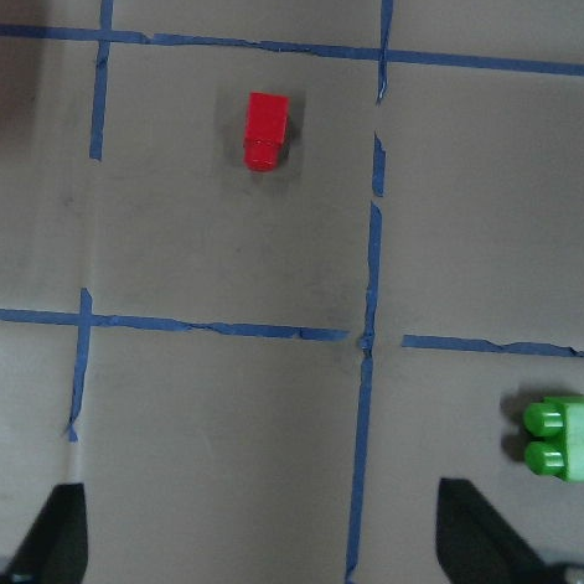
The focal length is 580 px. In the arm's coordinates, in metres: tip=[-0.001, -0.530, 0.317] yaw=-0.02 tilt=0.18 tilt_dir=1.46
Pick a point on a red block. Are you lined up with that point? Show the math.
Red block: pixel (267, 115)
Spot straight below the gripper: (226, 383)
Gap right in the picture ≈ 0.036 m
Gap up in the picture ≈ 0.211 m
Picture right, in the arm's axes = (cos(yaw), sin(yaw)) = (cos(-0.02), sin(-0.02)) = (1.000, -0.020)
Picture up, in the arm's axes = (-sin(yaw), cos(yaw)) = (0.020, 1.000)
Move = gap right × picture right + gap up × picture up = 0.036 × (1.000, -0.020) + 0.211 × (0.020, 1.000) = (0.040, 0.210) m
Goal = tip + move = (-0.001, -0.530) + (0.040, 0.210) = (0.039, -0.320) m
Distance to move = √(0.040² + 0.210²) = 0.214 m
Lined up (within 0.02 m)? 0.214 ≥ 0.02, so no
